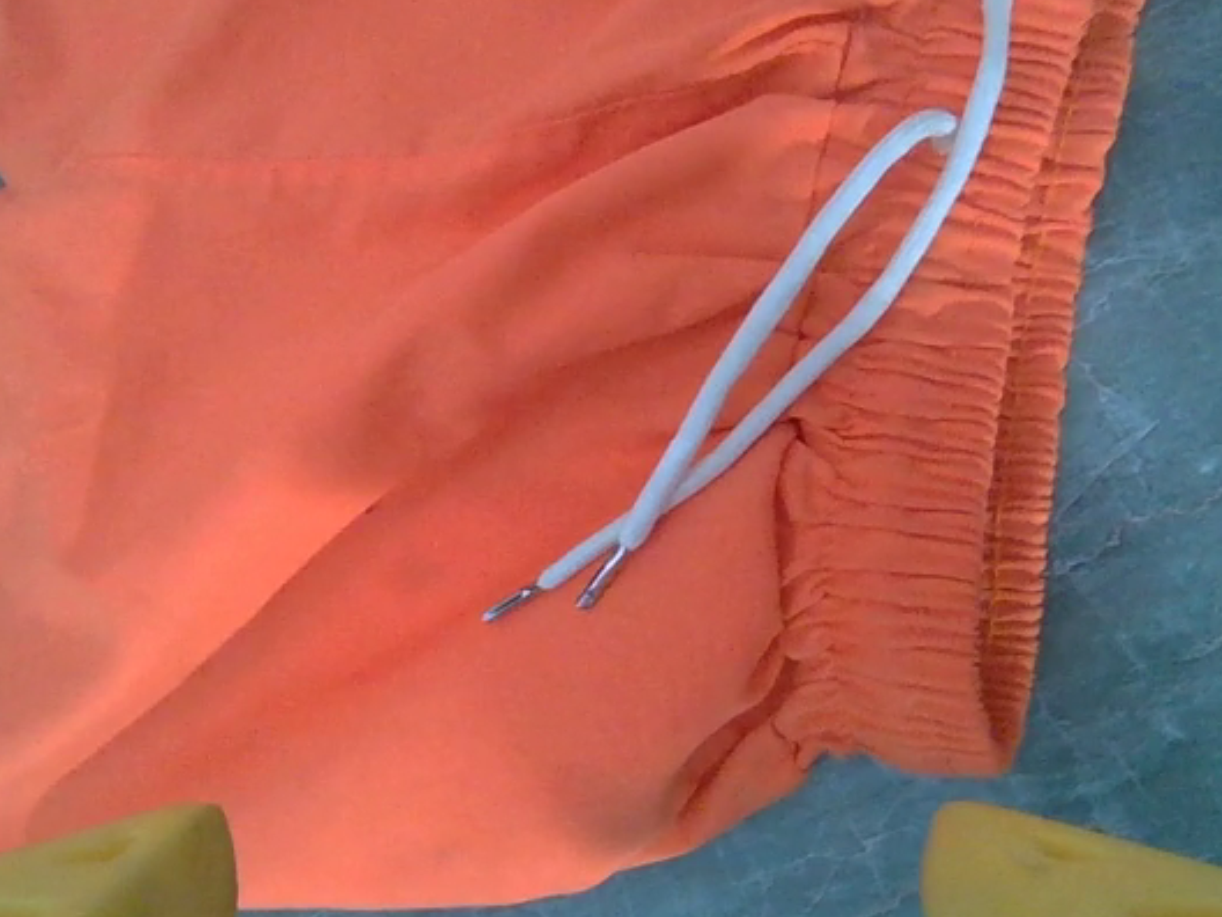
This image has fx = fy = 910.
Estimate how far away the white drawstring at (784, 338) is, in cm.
18.1
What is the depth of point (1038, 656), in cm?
18.9
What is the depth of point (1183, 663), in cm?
17.7
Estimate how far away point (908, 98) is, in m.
0.183
